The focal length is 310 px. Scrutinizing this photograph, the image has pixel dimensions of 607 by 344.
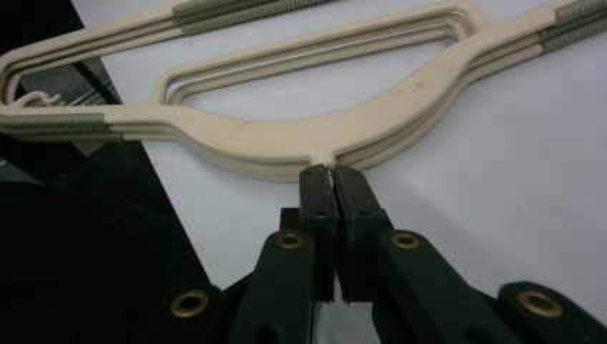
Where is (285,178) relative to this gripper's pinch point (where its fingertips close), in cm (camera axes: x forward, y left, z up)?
(0.4, 1.5, 0.6)

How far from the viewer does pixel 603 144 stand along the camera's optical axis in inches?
4.40

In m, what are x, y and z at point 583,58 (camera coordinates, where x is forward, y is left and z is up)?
(0.129, -0.117, 0.048)

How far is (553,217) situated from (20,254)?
0.25m

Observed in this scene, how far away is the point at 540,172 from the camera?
11.1cm

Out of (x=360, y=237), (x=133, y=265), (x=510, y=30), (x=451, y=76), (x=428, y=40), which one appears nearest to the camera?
(x=360, y=237)

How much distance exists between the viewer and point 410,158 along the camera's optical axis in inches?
4.87

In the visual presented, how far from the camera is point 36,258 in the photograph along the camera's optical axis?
17.6 centimetres

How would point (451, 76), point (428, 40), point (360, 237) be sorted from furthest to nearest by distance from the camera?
point (428, 40) → point (451, 76) → point (360, 237)

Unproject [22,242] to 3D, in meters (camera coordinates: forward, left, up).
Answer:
(0.179, 0.162, -0.041)

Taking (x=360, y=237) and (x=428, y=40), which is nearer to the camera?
(x=360, y=237)

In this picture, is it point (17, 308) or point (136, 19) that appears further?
point (136, 19)

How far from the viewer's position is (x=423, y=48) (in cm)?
14.8

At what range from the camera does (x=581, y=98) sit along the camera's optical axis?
0.12 metres

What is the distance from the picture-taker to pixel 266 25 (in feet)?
0.58

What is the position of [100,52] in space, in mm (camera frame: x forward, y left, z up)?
(195, 127, 76)

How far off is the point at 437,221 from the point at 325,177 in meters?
0.05

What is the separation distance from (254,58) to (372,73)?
0.06 m

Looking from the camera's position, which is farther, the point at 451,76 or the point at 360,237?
the point at 451,76

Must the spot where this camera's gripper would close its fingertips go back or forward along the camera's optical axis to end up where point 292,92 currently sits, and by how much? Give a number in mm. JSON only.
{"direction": "forward", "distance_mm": 39}

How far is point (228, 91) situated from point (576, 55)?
0.515 feet

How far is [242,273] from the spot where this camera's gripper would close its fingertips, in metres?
0.04

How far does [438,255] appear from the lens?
0.208 ft

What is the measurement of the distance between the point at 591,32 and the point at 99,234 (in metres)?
0.30

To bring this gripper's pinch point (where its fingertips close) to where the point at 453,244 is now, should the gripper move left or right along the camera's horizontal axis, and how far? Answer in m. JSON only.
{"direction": "right", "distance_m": 0.043}

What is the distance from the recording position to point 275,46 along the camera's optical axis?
15.5 centimetres

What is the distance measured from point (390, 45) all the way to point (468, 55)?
0.04 metres
